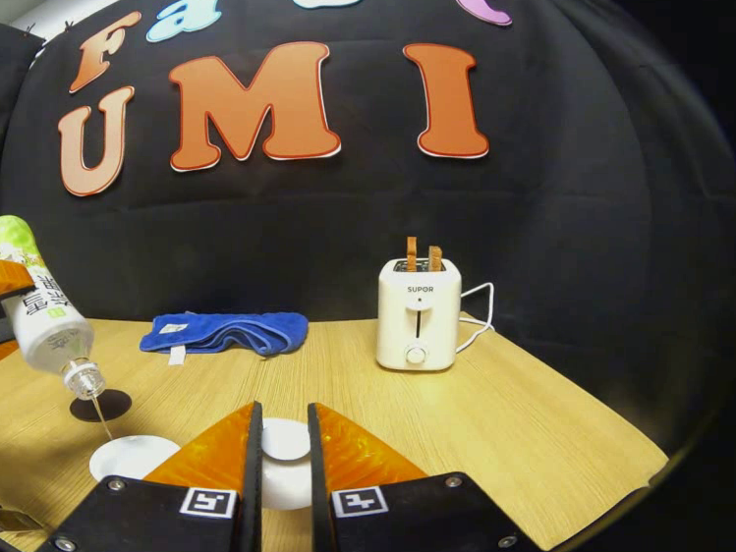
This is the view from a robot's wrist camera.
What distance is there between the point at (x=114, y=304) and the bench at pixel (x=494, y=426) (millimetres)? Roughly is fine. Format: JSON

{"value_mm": 896}

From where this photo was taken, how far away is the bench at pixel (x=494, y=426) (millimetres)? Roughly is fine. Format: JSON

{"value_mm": 341}

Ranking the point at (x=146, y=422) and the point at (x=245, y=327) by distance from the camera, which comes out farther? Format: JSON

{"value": "point at (x=245, y=327)"}

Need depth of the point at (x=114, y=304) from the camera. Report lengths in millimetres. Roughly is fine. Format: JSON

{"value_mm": 655}

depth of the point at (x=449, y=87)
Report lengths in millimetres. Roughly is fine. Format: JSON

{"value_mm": 572}

